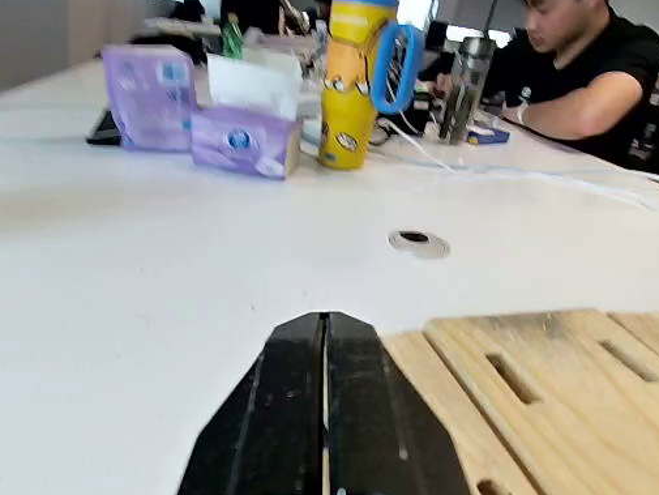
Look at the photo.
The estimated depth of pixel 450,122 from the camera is 0.796 metres.
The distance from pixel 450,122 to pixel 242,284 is 0.651 metres.
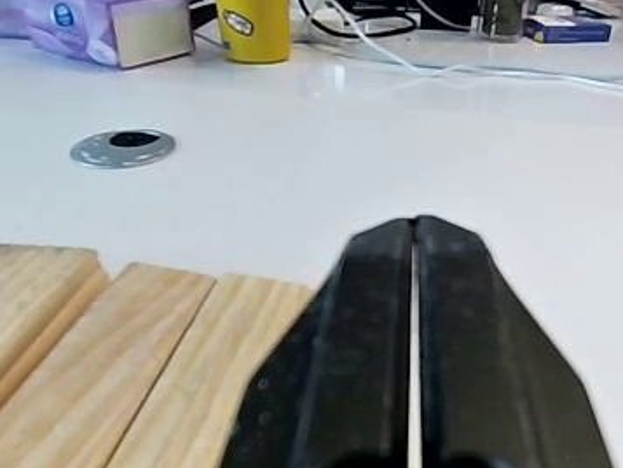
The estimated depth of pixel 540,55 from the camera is 0.589 metres.
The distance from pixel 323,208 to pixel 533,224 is 0.110 metres.
